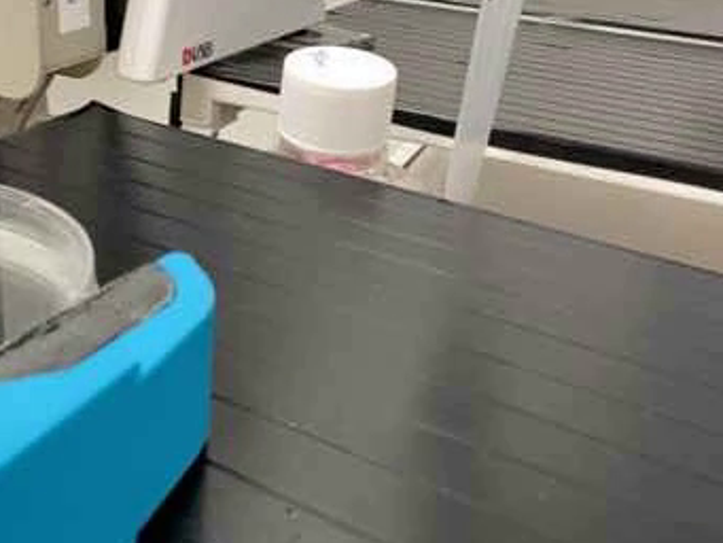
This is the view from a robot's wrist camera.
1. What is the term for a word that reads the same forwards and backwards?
A palindrome.
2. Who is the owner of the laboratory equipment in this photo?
The photo cannot show that.
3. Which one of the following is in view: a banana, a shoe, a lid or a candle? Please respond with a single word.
Lid
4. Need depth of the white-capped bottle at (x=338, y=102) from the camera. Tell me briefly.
0.323 meters.
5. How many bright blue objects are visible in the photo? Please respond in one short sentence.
There is one bright blue object visible.
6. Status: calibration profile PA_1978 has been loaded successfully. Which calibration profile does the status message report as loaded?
The loaded calibration profile is PA_1978.
